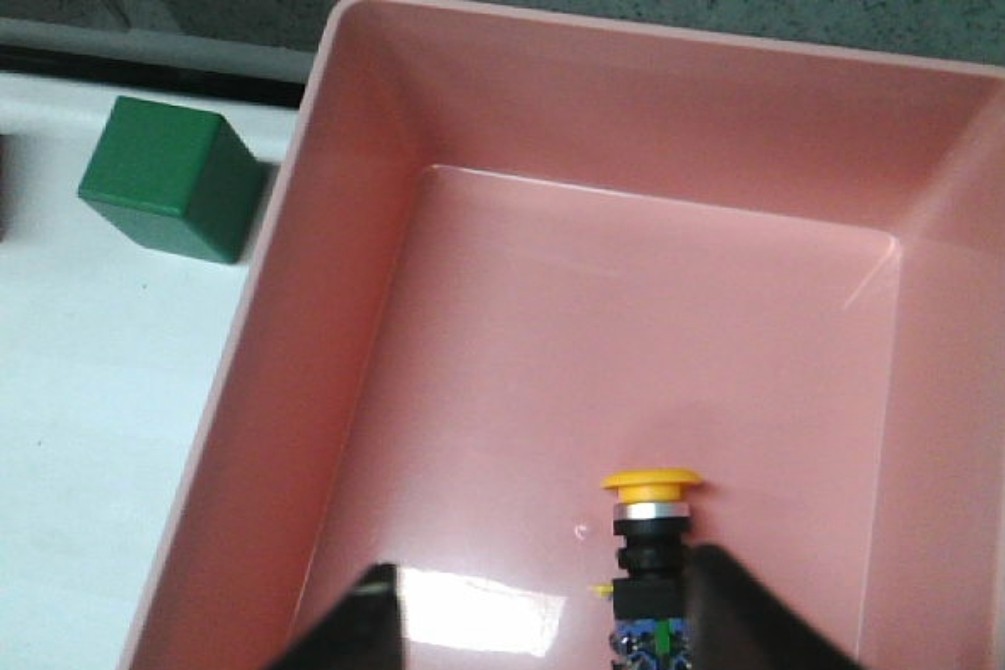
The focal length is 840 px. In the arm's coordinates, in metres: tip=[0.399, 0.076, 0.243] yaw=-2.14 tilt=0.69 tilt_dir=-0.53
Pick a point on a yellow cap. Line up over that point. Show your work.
Yellow cap: pixel (637, 485)
Spot straight below the gripper: (581, 658)
Offset right in the image ≈ 0.024 m
Offset up in the image ≈ 0.059 m
Image right, in the arm's axes = (cos(yaw), sin(yaw)) = (cos(-2.14), sin(-2.14)) = (-0.539, -0.842)
Image up, in the arm's axes = (-sin(yaw), cos(yaw)) = (0.842, -0.539)
Move = offset right × image right + offset up × image up = 0.024 × (-0.539, -0.842) + 0.059 × (0.842, -0.539) = (0.037, -0.052) m
Target = tip + move = (0.399, 0.076) + (0.037, -0.052) = (0.436, 0.024) m
Distance to move = √(0.037² + (-0.052)²) = 0.064 m
Lined up already (within 0.02 m)? 0.064 ≥ 0.02, so no
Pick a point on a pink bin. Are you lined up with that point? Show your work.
Pink bin: pixel (569, 251)
Spot straight below the gripper: (581, 658)
Offset right in the image ≈ 0.001 m
Offset up in the image ≈ 0.171 m
Image right, in the arm's axes = (cos(yaw), sin(yaw)) = (cos(-2.14), sin(-2.14)) = (-0.539, -0.842)
Image up, in the arm's axes = (-sin(yaw), cos(yaw)) = (0.842, -0.539)
Move = offset right × image right + offset up × image up = 0.001 × (-0.539, -0.842) + 0.171 × (0.842, -0.539) = (0.143, -0.093) m
Target = tip + move = (0.399, 0.076) + (0.143, -0.093) = (0.542, -0.017) m
Distance to move = √(0.143² + (-0.093)²) = 0.171 m
Lined up (within 0.02 m)? 0.171 ≥ 0.02, so no
